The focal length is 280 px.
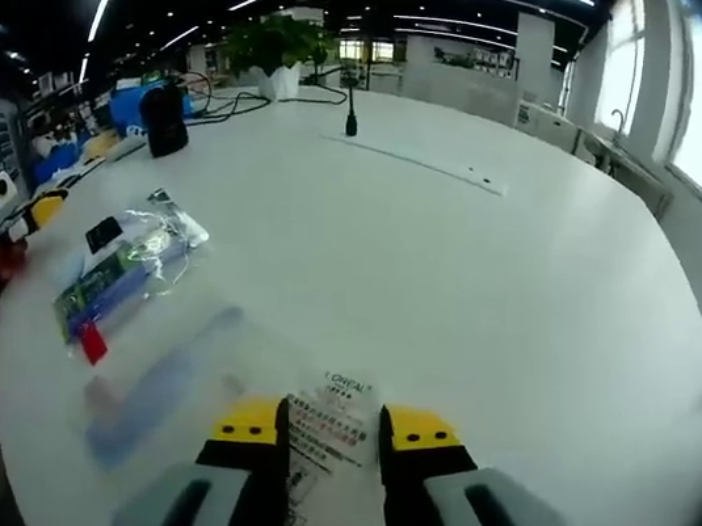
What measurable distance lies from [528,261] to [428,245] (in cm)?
9.6

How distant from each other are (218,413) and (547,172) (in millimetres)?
575

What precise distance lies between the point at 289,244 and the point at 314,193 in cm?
8.5

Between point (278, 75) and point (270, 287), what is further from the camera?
point (278, 75)

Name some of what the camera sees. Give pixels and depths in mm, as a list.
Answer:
- white table (475,289): 186 mm
- printed sheet pack (328,430): 112 mm

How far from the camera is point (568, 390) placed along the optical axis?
0.398 feet

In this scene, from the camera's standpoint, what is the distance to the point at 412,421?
0.086 m

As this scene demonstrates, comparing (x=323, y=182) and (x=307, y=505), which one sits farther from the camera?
(x=323, y=182)

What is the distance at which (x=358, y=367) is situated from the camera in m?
0.140

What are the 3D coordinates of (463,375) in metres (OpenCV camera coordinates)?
(0.063, 0.062, 0.136)

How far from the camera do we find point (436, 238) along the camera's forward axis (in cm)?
22.7

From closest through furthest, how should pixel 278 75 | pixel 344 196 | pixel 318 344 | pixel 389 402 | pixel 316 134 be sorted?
pixel 389 402 < pixel 318 344 < pixel 344 196 < pixel 316 134 < pixel 278 75

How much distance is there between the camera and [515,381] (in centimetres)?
13.1

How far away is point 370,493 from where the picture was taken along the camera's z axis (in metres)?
0.090

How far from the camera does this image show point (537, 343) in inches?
5.90

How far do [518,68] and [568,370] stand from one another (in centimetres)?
525.6

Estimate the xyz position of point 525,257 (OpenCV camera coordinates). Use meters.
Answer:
(0.157, -0.006, 0.215)

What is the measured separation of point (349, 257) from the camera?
0.205m
